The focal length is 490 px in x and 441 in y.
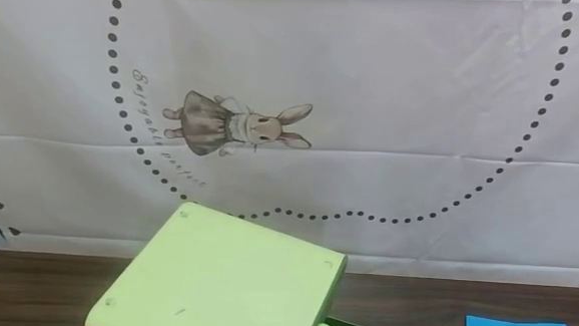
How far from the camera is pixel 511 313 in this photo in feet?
2.313

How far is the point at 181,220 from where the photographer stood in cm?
51.5

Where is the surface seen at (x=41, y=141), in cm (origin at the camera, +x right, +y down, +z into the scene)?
(-30.4, -2.7, 61.3)

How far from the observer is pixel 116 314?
42.4 cm

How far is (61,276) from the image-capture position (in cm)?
73.3

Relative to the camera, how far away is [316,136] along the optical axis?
1.973 ft

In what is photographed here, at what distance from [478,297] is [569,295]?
5.50 inches

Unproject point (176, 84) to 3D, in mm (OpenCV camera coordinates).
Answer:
(-123, -92, 556)

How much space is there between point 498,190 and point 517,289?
0.237m

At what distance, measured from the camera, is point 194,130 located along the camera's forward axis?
1.953 ft

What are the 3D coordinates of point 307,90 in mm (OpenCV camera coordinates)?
(20, -87, 563)

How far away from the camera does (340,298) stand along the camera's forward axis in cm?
73.6

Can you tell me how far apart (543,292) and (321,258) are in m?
0.467

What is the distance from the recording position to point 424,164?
633 millimetres

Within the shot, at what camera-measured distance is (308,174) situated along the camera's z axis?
645 millimetres
